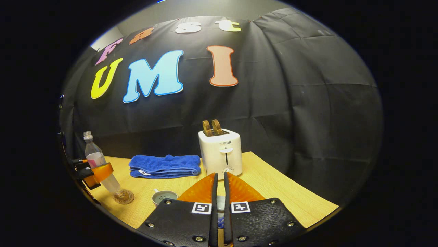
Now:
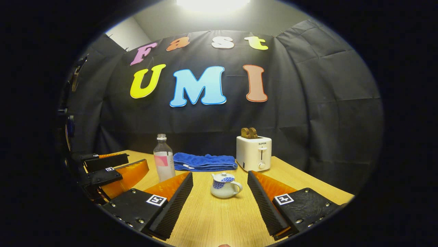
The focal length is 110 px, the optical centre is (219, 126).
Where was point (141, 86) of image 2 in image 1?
[99, 85]
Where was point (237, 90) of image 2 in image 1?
[198, 74]
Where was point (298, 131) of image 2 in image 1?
[278, 120]
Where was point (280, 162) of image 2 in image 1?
[257, 161]
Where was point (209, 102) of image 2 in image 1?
[163, 92]
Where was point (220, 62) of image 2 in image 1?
[181, 46]
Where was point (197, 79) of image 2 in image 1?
[151, 68]
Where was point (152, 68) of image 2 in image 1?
[111, 64]
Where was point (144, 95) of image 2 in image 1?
[101, 94]
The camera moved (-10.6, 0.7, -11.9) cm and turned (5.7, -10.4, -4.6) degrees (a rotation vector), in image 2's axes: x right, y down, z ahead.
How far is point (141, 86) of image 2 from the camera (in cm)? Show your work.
Match in image 1: (99, 85)
Lens distortion: too large to triangulate
Estimated depth ≈ 62.1 cm
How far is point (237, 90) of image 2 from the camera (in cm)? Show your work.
Match in image 1: (198, 74)
Lens distortion: too large to triangulate
Estimated depth ≈ 64.9 cm
